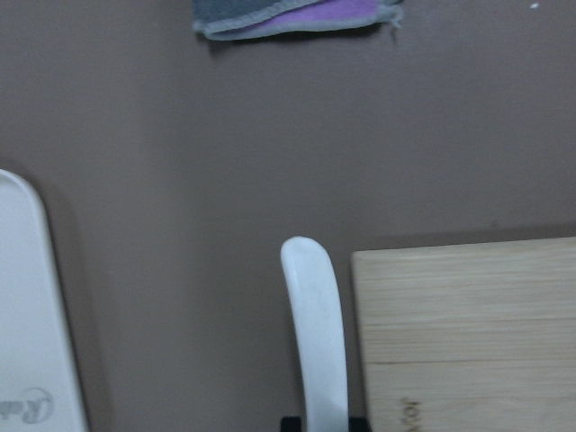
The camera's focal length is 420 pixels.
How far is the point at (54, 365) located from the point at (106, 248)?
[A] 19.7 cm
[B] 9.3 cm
[B]
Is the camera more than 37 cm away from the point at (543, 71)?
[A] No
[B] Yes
[A]
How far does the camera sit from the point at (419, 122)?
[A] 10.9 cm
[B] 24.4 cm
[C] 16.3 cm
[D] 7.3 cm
[B]
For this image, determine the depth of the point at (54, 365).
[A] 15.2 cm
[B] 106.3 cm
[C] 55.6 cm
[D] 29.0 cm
[D]
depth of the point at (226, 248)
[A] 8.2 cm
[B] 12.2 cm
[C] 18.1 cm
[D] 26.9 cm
[D]
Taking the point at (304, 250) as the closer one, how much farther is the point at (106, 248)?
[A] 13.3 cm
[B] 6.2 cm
[A]
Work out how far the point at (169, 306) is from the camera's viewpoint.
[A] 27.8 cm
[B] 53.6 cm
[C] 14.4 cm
[A]
